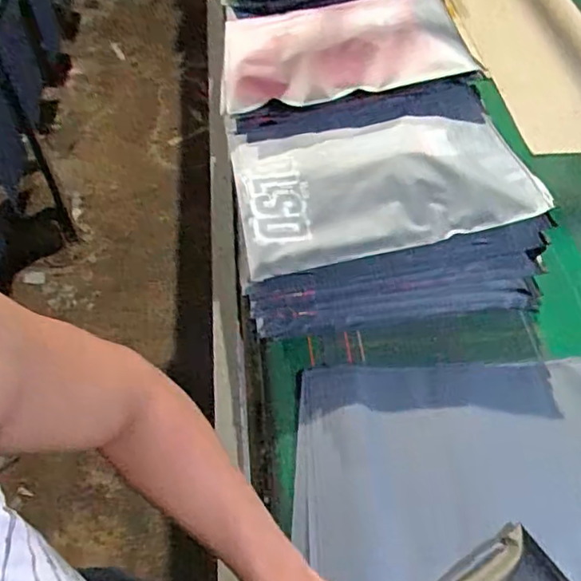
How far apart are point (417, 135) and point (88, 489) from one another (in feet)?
4.011

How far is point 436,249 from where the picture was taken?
2.183ft

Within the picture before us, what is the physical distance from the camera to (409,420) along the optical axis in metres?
0.671

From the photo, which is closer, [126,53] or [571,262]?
[571,262]

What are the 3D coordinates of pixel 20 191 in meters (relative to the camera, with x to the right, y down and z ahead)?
(-0.872, -0.321, 1.920)

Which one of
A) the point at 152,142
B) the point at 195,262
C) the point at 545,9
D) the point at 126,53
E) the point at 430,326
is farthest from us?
the point at 126,53

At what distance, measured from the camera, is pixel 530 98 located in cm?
127.7

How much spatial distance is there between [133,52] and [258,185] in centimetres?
228.0

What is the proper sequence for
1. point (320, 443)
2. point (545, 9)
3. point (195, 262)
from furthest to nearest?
point (195, 262) → point (545, 9) → point (320, 443)

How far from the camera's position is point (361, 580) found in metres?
0.612

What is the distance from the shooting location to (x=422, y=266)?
680mm

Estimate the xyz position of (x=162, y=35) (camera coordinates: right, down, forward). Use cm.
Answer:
(-57.6, -114.7, 267.4)

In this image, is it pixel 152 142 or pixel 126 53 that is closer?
pixel 152 142

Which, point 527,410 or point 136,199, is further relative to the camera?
point 136,199

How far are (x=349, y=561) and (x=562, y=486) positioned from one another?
23.7 centimetres

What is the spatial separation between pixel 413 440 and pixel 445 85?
0.454 m

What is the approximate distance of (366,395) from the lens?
2.224 ft

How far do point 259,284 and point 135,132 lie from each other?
74.11 inches

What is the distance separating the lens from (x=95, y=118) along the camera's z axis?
245.0cm

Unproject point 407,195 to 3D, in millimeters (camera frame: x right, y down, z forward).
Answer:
(136, -111, 691)

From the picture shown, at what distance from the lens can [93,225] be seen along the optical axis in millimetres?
2040

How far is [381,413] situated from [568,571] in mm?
235

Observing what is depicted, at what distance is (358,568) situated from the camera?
618mm
